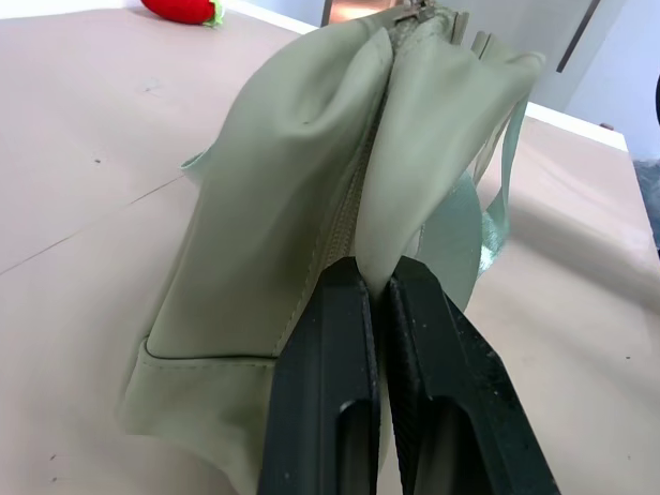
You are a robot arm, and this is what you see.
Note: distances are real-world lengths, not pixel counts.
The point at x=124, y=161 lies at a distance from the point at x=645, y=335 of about 39.7 cm.
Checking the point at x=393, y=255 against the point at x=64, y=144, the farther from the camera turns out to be the point at x=64, y=144.
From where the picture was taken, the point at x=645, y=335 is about 28.5 cm away.
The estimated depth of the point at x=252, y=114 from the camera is 9.3 cm.
